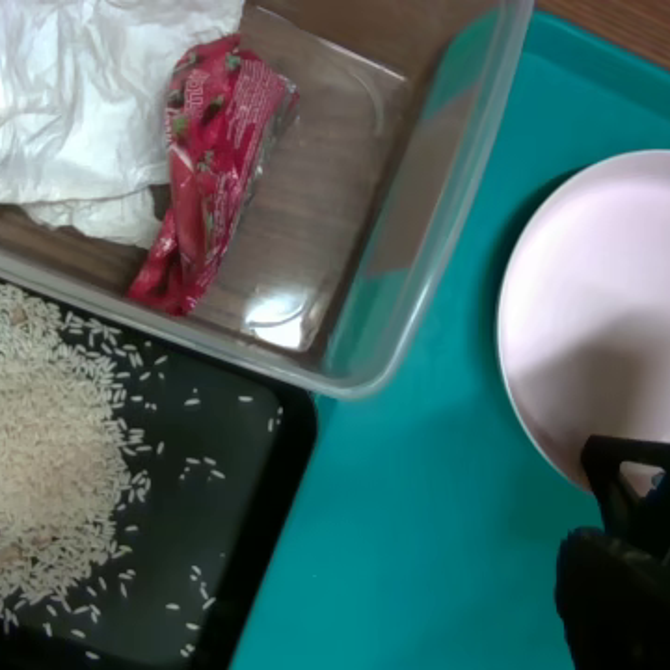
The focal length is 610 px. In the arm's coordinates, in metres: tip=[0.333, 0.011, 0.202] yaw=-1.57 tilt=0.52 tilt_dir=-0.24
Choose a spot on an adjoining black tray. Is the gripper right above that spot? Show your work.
Adjoining black tray: pixel (209, 522)
Spot straight below the gripper: (212, 422)
Error right in the image ≈ -0.001 m
Error up in the image ≈ -0.049 m
Image right, in the arm's axes = (cos(yaw), sin(yaw)) = (cos(-1.57), sin(-1.57)) = (0.001, -1.000)
Image up, in the arm's axes = (-sin(yaw), cos(yaw)) = (1.000, 0.001)
Move = error right × image right + error up × image up = -0.001 × (0.001, -1.000) + (-0.049) × (1.000, 0.001) = (-0.049, 0.001) m
Goal = tip + move = (0.333, 0.011) + (-0.049, 0.001) = (0.284, 0.012) m
Distance to move = √((-0.049)² + 0.001²) = 0.049 m
Lined up (within 0.02 m)? 0.049 ≥ 0.02, so no
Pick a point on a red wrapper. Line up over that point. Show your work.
Red wrapper: pixel (229, 101)
Spot straight below the gripper: (212, 422)
Error right in the image ≈ 0.003 m
Error up in the image ≈ 0.142 m
Image right, in the arm's axes = (cos(yaw), sin(yaw)) = (cos(-1.57), sin(-1.57)) = (0.001, -1.000)
Image up, in the arm's axes = (-sin(yaw), cos(yaw)) = (1.000, 0.001)
Move = error right × image right + error up × image up = 0.003 × (0.001, -1.000) + 0.142 × (1.000, 0.001) = (0.142, -0.003) m
Goal = tip + move = (0.333, 0.011) + (0.142, -0.003) = (0.475, 0.008) m
Distance to move = √(0.142² + (-0.003)²) = 0.142 m
Lined up before the move (within 0.02 m)? 0.142 ≥ 0.02, so no
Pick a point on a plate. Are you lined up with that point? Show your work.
Plate: pixel (661, 261)
Spot straight below the gripper: (212, 422)
Error right in the image ≈ 0.242 m
Error up in the image ≈ 0.087 m
Image right, in the arm's axes = (cos(yaw), sin(yaw)) = (cos(-1.57), sin(-1.57)) = (0.001, -1.000)
Image up, in the arm's axes = (-sin(yaw), cos(yaw)) = (1.000, 0.001)
Move = error right × image right + error up × image up = 0.242 × (0.001, -1.000) + 0.087 × (1.000, 0.001) = (0.087, -0.242) m
Goal = tip + move = (0.333, 0.011) + (0.087, -0.242) = (0.420, -0.231) m
Distance to move = √(0.087² + (-0.242)²) = 0.257 m
Lined up (within 0.02 m)? 0.257 ≥ 0.02, so no
